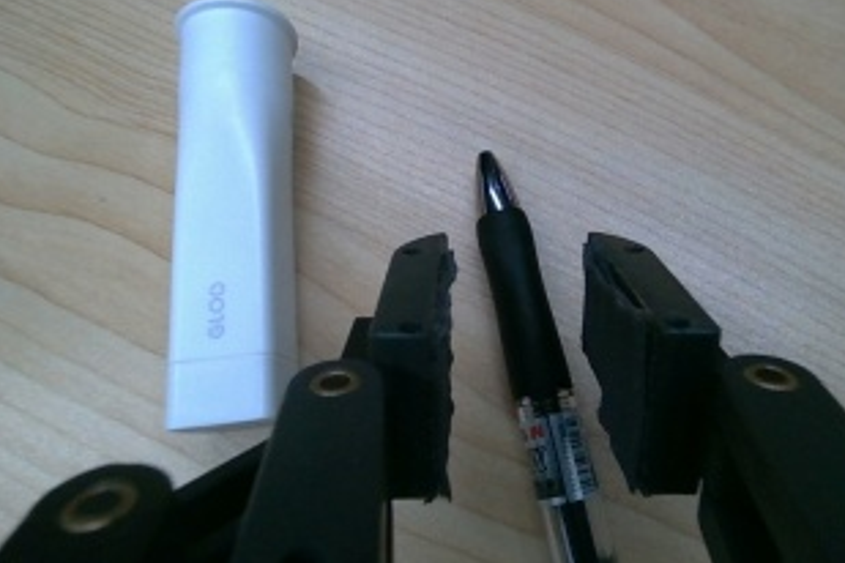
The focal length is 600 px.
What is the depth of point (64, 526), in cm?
5.2
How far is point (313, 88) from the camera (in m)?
0.150
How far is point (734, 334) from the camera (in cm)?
12.7
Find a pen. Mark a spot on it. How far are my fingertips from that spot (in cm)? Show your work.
Where the fingertips would meet: pixel (516, 275), depth ≈ 11.2 cm
Pen: pixel (531, 348), depth ≈ 11.8 cm
Forward = object depth - fingertip depth = 11.8 - 11.2 = 0.6 cm
Right of the fingertips ≈ 0.4 cm
Down from the fingertips ≈ 1.5 cm
Distance = √(forward² + right² + down²) = √(0.6² + 0.4² + 1.5²) = 1.7 cm
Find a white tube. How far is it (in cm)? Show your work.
Location: (233, 274)
Edges: (176, 213), (291, 213)
Apparent span = 291 - 176 = 115 px
Physical span ≈ 2.2 cm
Depth = focal length × physical span / apparent span = 600 × 2.2 / 115 = 11.5 cm
